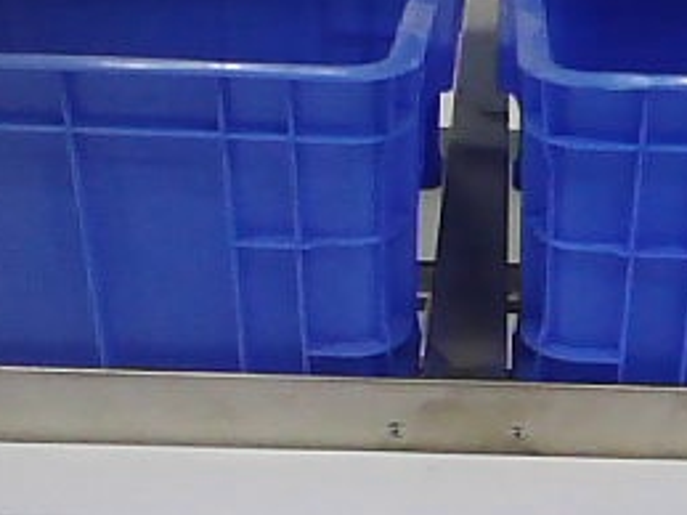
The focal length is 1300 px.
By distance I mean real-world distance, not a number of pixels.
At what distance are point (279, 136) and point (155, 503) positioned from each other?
163 mm

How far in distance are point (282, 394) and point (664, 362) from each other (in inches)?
6.88

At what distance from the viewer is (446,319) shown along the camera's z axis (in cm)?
63.5

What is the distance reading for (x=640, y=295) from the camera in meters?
0.566

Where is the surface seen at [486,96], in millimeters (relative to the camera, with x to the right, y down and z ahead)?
(109, -121, 996)

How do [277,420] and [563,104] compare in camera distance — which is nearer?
[563,104]

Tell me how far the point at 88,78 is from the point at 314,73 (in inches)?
3.62

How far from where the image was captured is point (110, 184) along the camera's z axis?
576mm

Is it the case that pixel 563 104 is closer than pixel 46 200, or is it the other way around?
pixel 563 104

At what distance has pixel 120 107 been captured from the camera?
0.559m

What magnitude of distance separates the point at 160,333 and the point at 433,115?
0.650 ft

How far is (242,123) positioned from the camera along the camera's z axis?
555mm

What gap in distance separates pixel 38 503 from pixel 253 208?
154 millimetres

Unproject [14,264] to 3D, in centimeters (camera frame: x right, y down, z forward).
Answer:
(-14.4, 0.4, 60.0)

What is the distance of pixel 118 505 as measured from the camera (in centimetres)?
55.8

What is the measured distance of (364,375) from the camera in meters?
0.603

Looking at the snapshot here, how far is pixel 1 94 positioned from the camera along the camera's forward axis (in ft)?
1.850

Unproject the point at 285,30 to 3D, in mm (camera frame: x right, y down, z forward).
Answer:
(-35, -141, 845)

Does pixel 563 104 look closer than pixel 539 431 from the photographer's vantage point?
Yes

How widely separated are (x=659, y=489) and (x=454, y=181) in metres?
0.313

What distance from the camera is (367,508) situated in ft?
1.800
